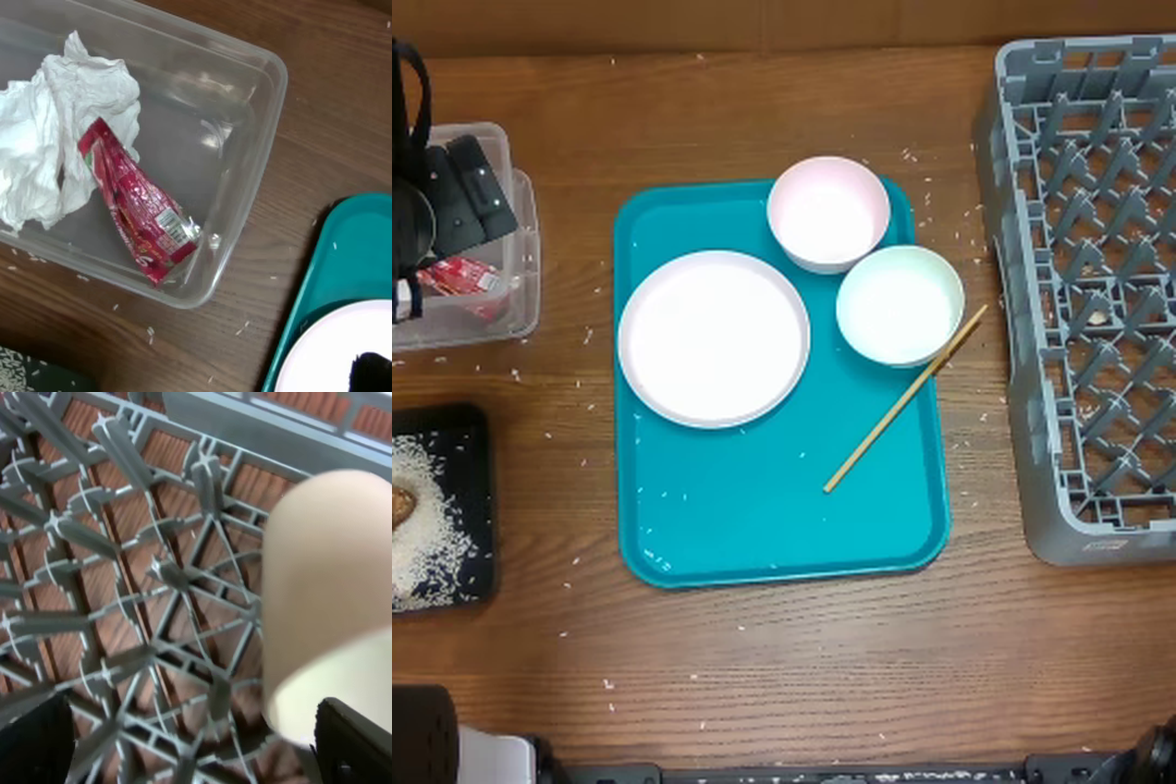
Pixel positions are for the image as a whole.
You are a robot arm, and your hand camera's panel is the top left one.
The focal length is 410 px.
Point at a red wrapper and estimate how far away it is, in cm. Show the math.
Position in the image: (136, 204)
Edge pixels: (78, 144), (181, 262)
Apparent size = sqrt((181 - 78)**2 + (262 - 144)**2) = 157 px
Physical size ~ 13.0 cm
Distance = focal length * physical size / apparent size = 410 * 13.0 / 157 = 33.9 cm
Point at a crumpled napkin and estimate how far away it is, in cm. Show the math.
Position in the image: (37, 141)
Edge pixels: (29, 80), (92, 192)
Apparent size = sqrt((92 - 29)**2 + (192 - 80)**2) = 129 px
Physical size ~ 11.5 cm
Distance = focal length * physical size / apparent size = 410 * 11.5 / 129 = 36.6 cm
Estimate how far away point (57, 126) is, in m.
0.35
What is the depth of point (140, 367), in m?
0.35
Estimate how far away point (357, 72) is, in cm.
39.5
